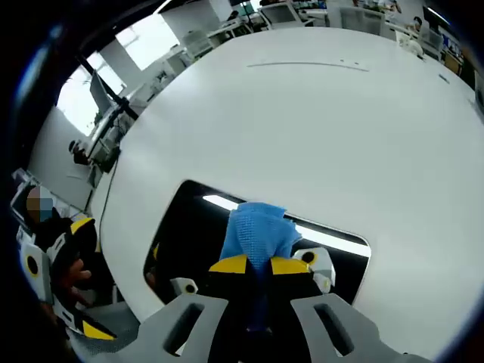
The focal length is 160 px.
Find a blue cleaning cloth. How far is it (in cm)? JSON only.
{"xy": [259, 234], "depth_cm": 10.4}
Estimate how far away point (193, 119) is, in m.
0.275
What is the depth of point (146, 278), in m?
0.153
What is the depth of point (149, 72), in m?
2.974
